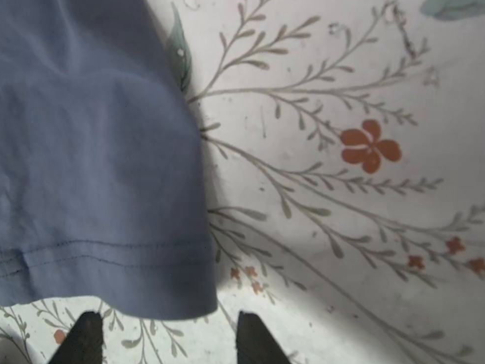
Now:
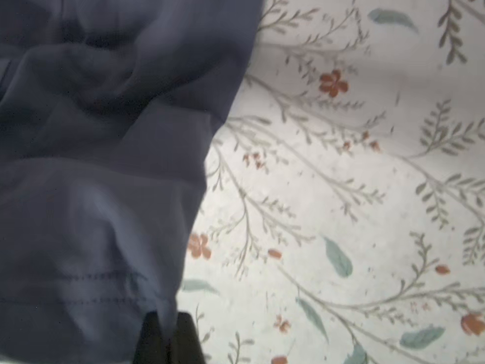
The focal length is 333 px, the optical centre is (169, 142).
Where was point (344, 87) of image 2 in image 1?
[391, 151]
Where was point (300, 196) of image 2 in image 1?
[337, 350]
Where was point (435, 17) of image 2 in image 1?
out of view
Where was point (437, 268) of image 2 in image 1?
out of view
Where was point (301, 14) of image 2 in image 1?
[290, 31]
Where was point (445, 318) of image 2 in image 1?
out of view
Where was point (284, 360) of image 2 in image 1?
out of view
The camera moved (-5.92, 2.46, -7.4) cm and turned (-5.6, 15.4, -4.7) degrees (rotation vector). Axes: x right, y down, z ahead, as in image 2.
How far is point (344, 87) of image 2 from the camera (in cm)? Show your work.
Match in image 1: (391, 151)
Lens distortion: small
Without the rotation = (391, 151) rotated by (5.6, -15.4, 4.7) degrees = (279, 132)
Parallax in x = 279 − 344 = -65 px
Pixels from centre = 279 − 169 = 110 px
Depth = (focal length × move right − pixels from centre × move ahead) ÷ parallax = (333 × (-5.92) − 110 × (-7.4)) ÷ (-65) = (-1971.36 − (-814)) ÷ (-65) = -1157.36 ÷ (-65) = 17.8 cm
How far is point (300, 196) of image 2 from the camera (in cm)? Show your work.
Match in image 1: (337, 350)
Lens distortion: small, but non-square pixels can throw off triangulation
Estimated depth ≈ 19.6 cm
